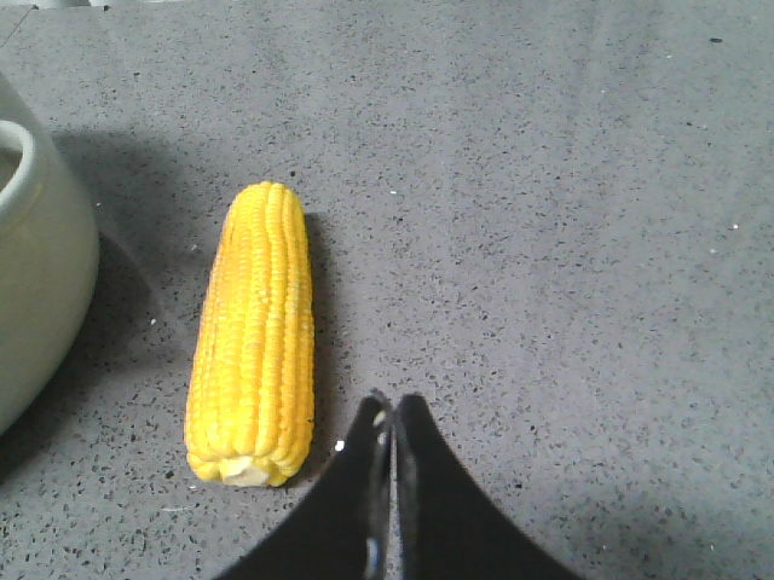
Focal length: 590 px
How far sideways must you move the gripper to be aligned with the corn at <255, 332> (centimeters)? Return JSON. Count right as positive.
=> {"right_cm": -5.6}
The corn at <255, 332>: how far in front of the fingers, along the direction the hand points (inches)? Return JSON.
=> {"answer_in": 5.0}
